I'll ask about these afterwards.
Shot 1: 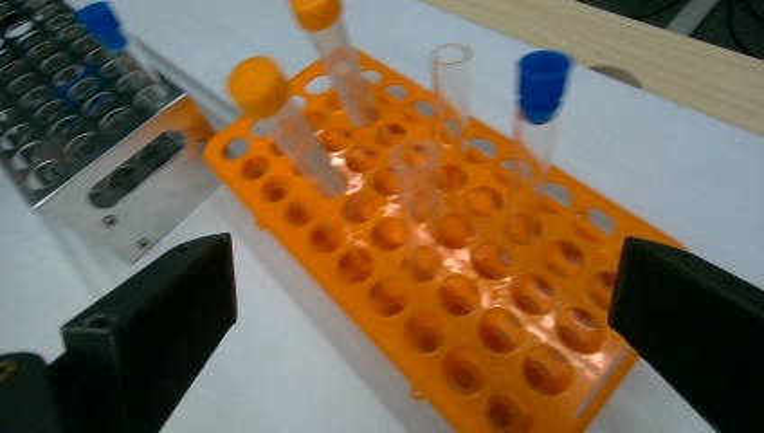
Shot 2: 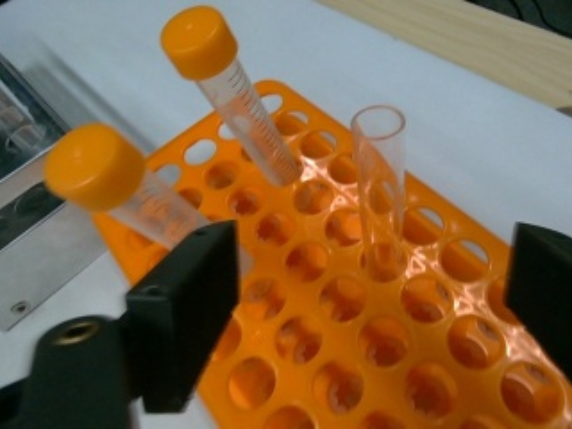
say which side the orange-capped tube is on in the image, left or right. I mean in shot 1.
left
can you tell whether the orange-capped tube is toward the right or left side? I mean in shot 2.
left
